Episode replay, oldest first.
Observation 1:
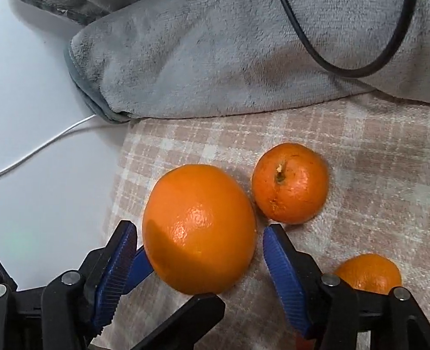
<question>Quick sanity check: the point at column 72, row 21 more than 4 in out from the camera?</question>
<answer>yes</answer>
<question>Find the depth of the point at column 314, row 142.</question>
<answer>The camera is 5.4 in from the point at column 314, row 142.</answer>
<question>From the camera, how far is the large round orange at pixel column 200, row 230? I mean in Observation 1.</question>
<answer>About 4.5 in from the camera.</answer>
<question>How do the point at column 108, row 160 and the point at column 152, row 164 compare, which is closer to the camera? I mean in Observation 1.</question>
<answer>Looks like the point at column 152, row 164.</answer>
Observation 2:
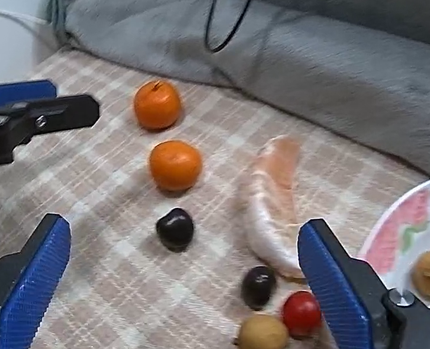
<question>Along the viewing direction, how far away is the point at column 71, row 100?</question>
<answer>It's 6.9 in away.</answer>
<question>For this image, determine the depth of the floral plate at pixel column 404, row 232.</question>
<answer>It's about 7.4 in away.</answer>
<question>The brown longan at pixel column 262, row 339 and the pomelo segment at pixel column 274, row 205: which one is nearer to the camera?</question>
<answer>The brown longan.</answer>
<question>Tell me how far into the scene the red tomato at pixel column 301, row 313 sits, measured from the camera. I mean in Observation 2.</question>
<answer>Its depth is about 6.9 in.</answer>
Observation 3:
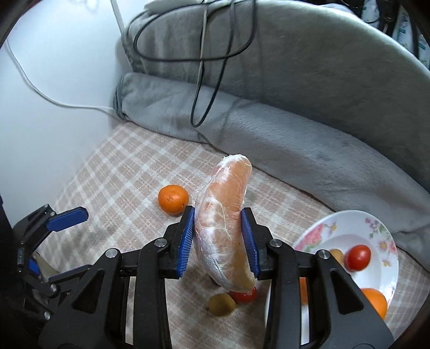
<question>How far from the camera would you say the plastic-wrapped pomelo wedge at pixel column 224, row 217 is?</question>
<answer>The plastic-wrapped pomelo wedge at pixel column 224, row 217 sits about 4.1 in away.</answer>
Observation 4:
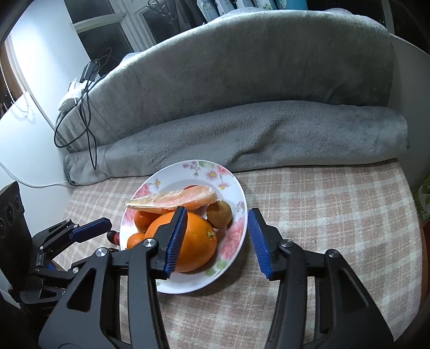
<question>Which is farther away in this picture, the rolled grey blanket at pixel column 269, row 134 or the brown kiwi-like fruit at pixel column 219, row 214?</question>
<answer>The rolled grey blanket is the farther one.</answer>
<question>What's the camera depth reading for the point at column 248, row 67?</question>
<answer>6.8 in or so.</answer>
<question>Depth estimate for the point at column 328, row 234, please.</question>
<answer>It's 5.5 in away.</answer>
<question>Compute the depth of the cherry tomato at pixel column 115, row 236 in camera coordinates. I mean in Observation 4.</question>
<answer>8.1 in or so.</answer>
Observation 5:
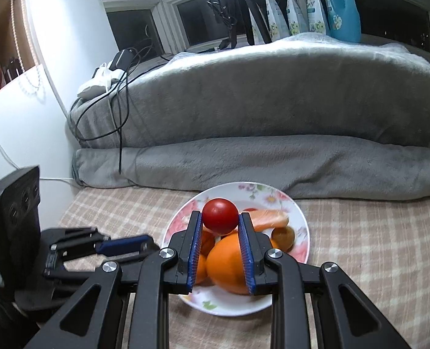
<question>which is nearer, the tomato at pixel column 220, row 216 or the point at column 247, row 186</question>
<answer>Looks like the tomato at pixel column 220, row 216.</answer>
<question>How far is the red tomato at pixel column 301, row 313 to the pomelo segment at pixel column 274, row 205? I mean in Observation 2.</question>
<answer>Close to 2.7 in.</answer>
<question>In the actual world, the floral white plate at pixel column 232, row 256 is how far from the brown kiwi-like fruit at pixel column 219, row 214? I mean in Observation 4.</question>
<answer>Close to 1.7 in.</answer>
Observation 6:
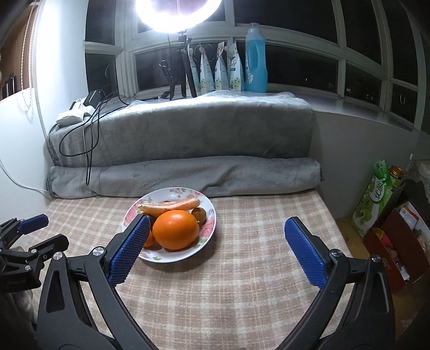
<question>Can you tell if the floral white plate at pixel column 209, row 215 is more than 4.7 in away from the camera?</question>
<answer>yes</answer>
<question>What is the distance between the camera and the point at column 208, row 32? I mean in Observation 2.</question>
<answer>It's 11.5 in away.</answer>
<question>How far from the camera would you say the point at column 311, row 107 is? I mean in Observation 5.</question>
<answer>I'd estimate 8.5 in.</answer>
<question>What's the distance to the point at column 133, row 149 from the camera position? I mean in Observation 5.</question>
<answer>It's roughly 14.4 in from the lens.</answer>
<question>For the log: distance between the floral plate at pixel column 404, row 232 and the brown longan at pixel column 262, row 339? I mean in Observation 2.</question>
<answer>Best guess: 3.9 in.</answer>
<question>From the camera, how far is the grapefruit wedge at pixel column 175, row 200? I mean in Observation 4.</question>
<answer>Close to 6.5 in.</answer>
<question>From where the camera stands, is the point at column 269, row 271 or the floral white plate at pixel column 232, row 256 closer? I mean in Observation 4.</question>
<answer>The nearer one is the point at column 269, row 271.</answer>
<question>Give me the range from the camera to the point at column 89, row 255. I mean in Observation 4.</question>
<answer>The depth is 8.6 in.</answer>
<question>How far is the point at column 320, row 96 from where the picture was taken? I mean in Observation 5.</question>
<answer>Somewhere near 7.8 in.</answer>
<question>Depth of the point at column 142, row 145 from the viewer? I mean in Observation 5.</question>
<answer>About 14.9 in from the camera.</answer>
